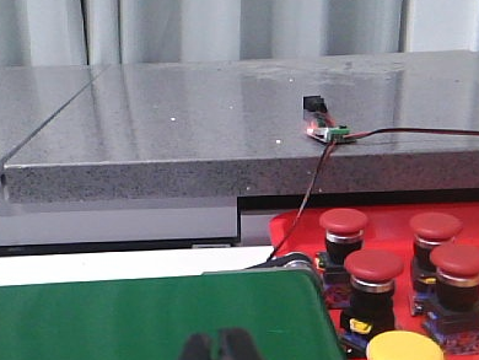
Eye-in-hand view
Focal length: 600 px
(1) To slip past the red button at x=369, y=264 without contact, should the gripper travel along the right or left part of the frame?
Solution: left
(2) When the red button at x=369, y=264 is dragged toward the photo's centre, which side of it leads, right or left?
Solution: left
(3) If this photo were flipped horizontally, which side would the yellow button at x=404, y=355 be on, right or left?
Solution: left
